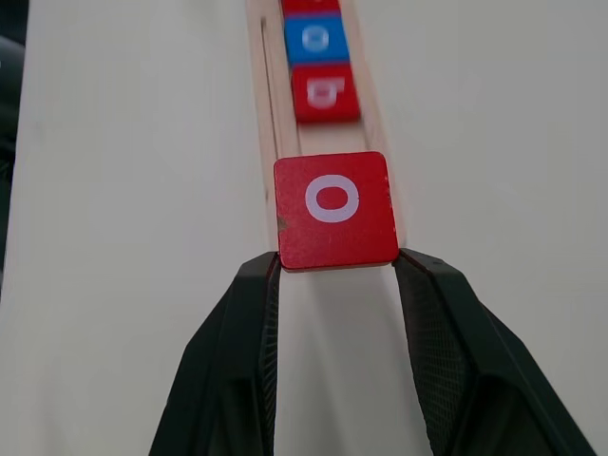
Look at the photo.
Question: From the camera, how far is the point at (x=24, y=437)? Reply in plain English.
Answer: Estimated at 15.0 cm.

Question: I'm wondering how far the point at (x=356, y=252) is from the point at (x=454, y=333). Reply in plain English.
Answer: Looks like 3.6 cm.

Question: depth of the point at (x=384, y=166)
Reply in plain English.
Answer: Its depth is about 10.3 cm.

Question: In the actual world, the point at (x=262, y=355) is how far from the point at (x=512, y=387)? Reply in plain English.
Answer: I get 4.0 cm.

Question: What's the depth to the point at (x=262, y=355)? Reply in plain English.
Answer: It's roughly 6.4 cm from the lens.

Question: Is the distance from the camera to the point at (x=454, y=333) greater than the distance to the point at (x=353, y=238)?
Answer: no

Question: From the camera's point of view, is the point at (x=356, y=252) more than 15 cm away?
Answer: no

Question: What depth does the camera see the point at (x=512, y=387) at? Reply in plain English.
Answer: About 5.8 cm from the camera.

